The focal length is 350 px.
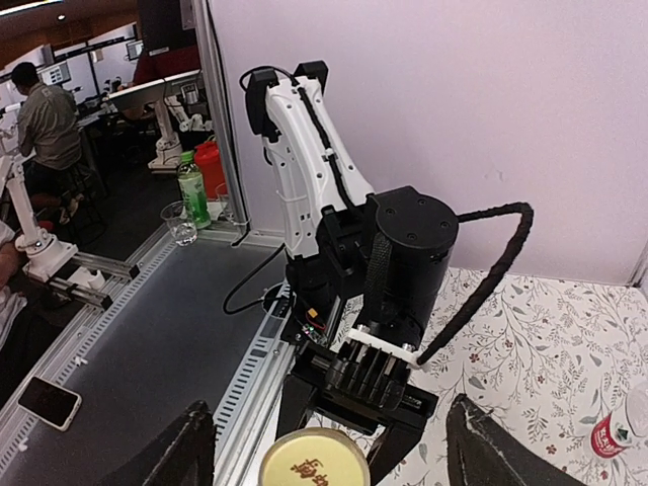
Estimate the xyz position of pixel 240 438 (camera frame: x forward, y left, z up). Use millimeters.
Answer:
(442, 125, -291)

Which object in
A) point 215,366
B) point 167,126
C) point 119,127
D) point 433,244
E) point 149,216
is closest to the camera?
point 433,244

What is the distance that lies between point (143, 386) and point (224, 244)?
41.5 cm

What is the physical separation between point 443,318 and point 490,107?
1.315 ft

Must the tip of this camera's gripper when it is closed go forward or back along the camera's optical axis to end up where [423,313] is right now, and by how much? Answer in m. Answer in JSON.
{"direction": "forward", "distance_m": 0.157}

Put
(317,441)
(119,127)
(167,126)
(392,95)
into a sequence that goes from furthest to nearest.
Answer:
(119,127) → (167,126) → (392,95) → (317,441)

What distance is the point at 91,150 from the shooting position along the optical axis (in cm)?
271.4

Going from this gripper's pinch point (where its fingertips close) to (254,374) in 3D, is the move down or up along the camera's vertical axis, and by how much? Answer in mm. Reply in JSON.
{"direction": "down", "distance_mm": 168}

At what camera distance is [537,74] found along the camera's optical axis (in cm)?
48.8

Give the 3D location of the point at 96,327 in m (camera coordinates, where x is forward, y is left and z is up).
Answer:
(0.628, 0.501, -0.189)

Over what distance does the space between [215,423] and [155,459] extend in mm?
482

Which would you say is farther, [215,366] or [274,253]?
[274,253]

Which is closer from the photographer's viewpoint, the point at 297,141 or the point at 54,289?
the point at 297,141

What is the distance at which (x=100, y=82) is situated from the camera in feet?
9.74

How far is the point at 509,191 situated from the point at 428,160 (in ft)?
0.60

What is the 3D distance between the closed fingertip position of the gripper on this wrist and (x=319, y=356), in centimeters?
12.4

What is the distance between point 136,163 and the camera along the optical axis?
3.47 meters

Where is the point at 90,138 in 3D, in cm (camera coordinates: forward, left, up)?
(282.4, 236.6, 103.9)

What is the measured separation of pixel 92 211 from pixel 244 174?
2592 millimetres

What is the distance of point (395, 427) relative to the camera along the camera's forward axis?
0.19 metres

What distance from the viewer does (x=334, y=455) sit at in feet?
0.28

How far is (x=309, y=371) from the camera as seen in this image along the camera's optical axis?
20.9cm

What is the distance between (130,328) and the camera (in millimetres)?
625

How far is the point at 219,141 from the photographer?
72.0cm

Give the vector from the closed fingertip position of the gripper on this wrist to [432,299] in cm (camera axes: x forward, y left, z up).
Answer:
(15.1, -7.8, 0.9)

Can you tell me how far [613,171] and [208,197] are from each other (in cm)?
102.6

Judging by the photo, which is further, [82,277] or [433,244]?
[82,277]
